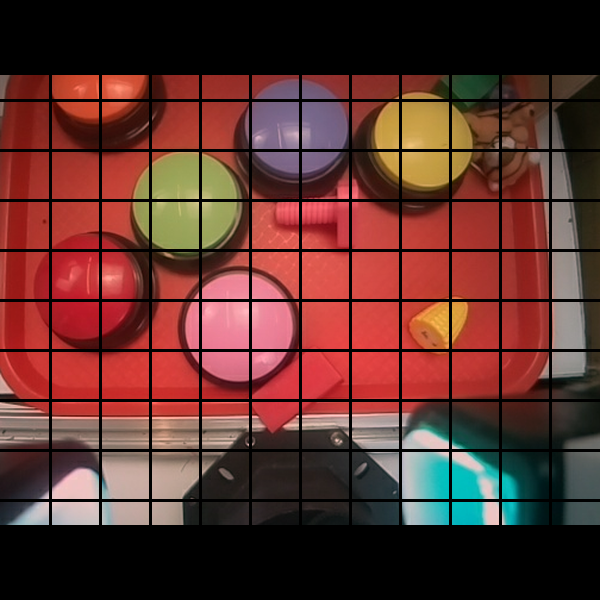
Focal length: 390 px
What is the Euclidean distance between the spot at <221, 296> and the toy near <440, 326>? 15.2 cm
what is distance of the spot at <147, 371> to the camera 27.7 cm
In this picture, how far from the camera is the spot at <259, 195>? 29.7 cm
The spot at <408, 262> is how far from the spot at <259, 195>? 12.4 cm
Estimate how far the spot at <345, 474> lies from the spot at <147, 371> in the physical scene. 16.0 cm
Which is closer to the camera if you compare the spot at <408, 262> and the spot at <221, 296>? the spot at <221, 296>
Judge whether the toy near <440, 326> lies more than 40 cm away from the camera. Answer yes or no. no
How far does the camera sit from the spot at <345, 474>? 26.8 cm
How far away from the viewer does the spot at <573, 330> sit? 32.8 cm
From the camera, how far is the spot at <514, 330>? 31.6 cm
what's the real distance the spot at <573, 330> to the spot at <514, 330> 5.8 cm
